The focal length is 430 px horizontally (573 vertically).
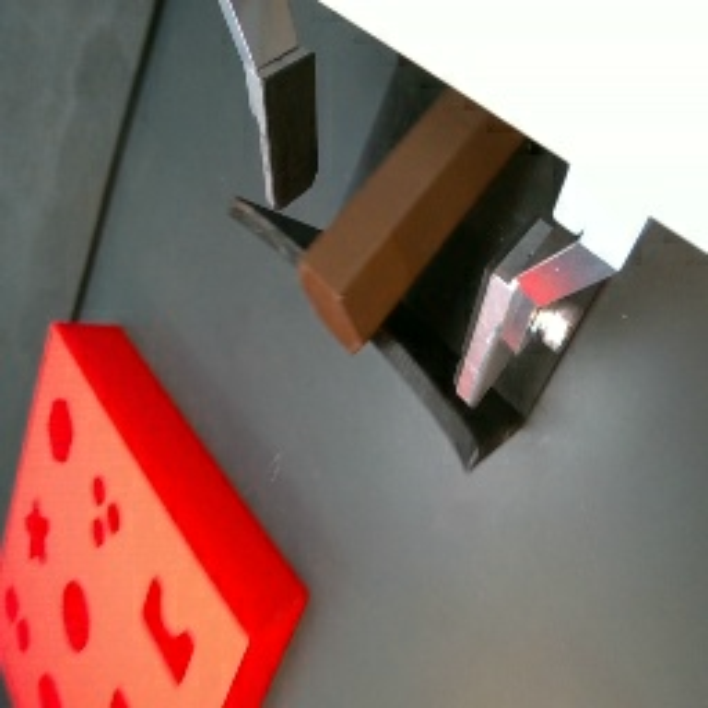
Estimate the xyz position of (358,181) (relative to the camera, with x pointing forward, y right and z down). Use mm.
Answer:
(221, 6, -67)

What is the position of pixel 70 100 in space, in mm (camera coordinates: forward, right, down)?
(321, -206, -144)

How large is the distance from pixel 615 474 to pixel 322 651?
6.59 inches

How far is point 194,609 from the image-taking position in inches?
8.88

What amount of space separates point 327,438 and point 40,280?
288 millimetres

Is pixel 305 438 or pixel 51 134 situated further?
pixel 51 134

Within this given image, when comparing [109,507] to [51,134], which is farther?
[51,134]

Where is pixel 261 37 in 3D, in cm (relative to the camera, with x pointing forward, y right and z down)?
(13.8, -2.7, -7.7)

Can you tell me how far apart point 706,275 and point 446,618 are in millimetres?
149

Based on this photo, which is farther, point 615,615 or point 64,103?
point 64,103

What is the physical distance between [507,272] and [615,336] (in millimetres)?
93

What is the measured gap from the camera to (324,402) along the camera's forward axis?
0.792ft

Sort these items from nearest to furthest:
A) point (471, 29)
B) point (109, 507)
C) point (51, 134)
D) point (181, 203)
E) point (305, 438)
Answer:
point (471, 29)
point (305, 438)
point (109, 507)
point (181, 203)
point (51, 134)

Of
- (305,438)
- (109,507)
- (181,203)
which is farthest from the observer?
(181,203)

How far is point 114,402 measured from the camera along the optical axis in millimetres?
281

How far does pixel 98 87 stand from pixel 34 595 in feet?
0.958

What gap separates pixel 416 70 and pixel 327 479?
16.3 centimetres

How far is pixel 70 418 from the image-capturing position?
12.70 inches

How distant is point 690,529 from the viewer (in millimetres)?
155

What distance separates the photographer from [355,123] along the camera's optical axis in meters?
0.230

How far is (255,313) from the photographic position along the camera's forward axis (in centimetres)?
26.9

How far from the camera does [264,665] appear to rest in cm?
23.8

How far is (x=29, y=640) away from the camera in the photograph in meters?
0.346
